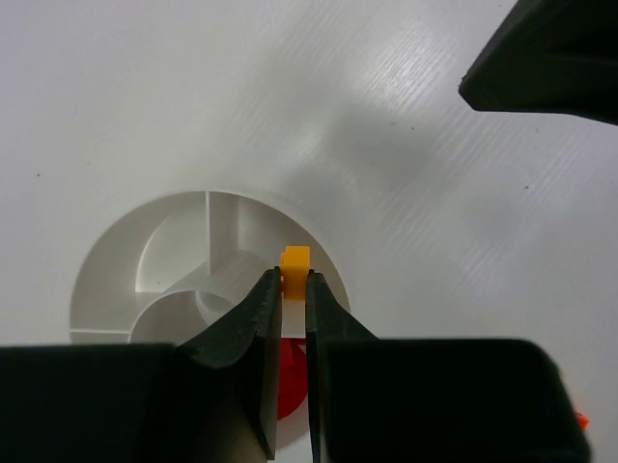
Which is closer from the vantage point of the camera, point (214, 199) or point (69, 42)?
point (214, 199)

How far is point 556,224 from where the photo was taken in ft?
0.91

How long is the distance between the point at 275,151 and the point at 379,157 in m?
0.07

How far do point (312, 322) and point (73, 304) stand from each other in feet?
0.53

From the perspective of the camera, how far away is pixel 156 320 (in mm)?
188

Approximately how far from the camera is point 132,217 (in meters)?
0.21

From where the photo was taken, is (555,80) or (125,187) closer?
(555,80)

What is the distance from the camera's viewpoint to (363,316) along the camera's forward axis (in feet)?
0.94

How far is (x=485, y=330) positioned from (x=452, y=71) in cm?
19.2

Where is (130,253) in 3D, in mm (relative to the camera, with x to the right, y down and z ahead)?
(-119, 14, 247)

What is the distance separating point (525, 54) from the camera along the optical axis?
8.3 centimetres

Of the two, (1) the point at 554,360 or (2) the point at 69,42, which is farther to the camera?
(1) the point at 554,360

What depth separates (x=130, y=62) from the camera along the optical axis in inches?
10.44

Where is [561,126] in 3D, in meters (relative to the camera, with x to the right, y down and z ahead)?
(0.178, -0.075, 0.267)

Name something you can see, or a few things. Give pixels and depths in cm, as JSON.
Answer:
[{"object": "low round white divided dish", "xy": [100, 261], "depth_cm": 20.7}, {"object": "tiny orange plastic brick", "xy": [295, 258], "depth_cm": 14.3}]

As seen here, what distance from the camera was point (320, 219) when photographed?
0.910 ft

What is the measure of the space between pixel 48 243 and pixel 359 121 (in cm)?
24.8

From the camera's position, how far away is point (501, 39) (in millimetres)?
86
